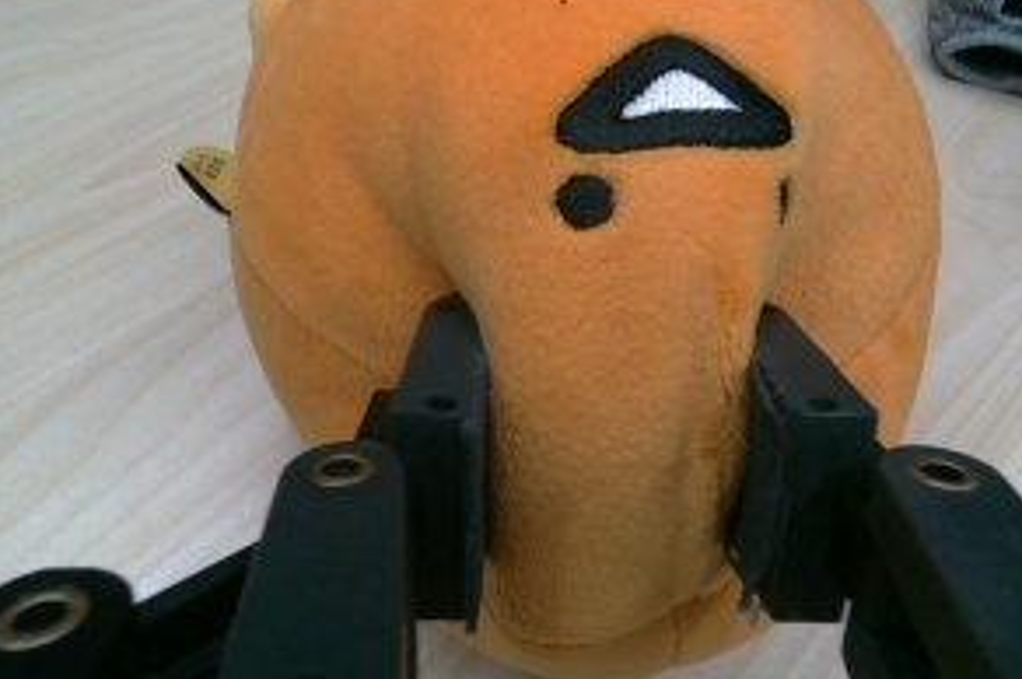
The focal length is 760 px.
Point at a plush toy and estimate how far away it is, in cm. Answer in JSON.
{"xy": [582, 127], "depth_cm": 8.1}
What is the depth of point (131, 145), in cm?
22.3
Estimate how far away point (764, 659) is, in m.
0.145
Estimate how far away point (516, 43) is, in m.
0.082
